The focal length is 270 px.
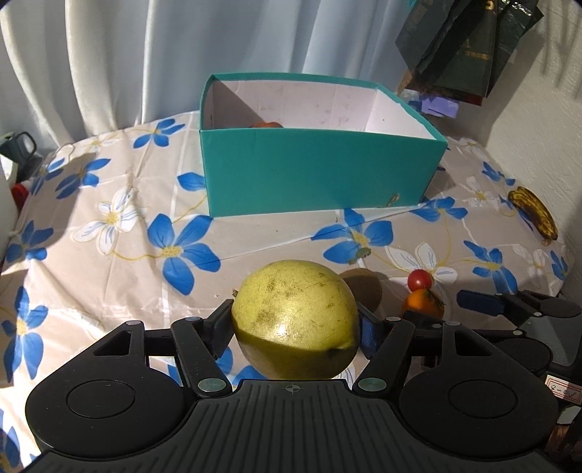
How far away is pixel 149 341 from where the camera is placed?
82 millimetres

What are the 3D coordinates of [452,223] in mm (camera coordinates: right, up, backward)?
(231, 23, -340)

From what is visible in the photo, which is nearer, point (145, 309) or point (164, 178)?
point (145, 309)

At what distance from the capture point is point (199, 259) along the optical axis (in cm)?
26.2

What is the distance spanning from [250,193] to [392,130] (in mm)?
268

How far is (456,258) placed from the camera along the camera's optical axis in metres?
0.300

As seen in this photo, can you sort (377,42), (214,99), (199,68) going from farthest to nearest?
(377,42)
(199,68)
(214,99)

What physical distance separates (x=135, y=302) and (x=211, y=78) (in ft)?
1.049

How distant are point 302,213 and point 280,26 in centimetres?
40.8

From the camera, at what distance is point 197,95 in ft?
1.522

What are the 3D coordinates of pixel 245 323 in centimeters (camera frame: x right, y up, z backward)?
(-2.0, -3.6, -11.2)

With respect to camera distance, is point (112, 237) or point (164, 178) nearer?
point (112, 237)

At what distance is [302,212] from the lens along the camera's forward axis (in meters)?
0.320

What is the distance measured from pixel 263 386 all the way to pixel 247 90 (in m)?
0.420

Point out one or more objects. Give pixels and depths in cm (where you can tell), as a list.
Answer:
- orange-red fruit (266, 124)
- large yellow-green pear (295, 318): 10.3 cm
- teal box (320, 171): 27.8 cm
- dark overripe banana (534, 215)

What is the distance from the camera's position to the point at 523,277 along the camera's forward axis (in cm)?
29.3

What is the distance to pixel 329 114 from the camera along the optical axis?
439 millimetres

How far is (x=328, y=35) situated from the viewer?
46.3cm
